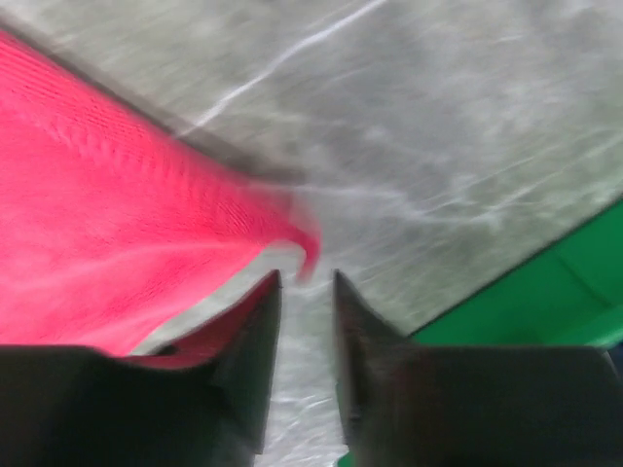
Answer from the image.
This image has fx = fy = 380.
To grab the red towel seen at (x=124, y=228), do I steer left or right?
Left, I think.
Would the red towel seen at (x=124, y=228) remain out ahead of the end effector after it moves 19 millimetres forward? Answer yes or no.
No
